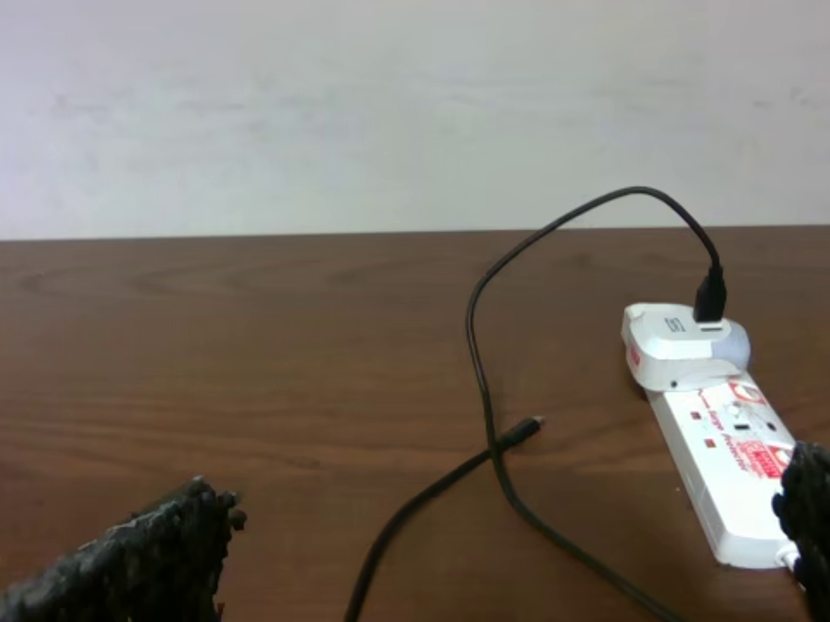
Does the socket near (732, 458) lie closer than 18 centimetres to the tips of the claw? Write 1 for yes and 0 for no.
0
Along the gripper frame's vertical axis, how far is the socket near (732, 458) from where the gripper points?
11.9 centimetres down
